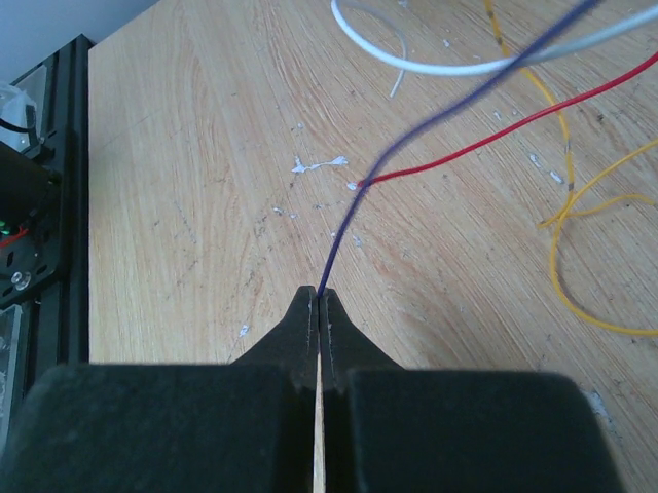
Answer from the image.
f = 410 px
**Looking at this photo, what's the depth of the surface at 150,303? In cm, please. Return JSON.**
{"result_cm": 27.0}

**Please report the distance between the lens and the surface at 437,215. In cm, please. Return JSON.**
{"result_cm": 22.0}

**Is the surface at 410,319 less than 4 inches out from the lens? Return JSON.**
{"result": false}

